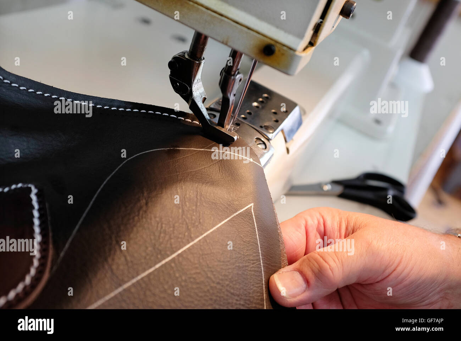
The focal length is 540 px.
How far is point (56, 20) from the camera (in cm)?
68.8
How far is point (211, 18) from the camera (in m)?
0.45
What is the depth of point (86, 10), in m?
0.74
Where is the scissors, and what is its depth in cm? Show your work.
Position in the image: (365, 193)
Edges: (293, 186), (413, 209)
Size in the image = sqrt((413 - 293)^2 + (209 - 186)^2) = 122 px
True size: about 17.0 cm
Depth = focal length * true size / size in the image = 540 * 17.0 / 122 = 75.2 cm
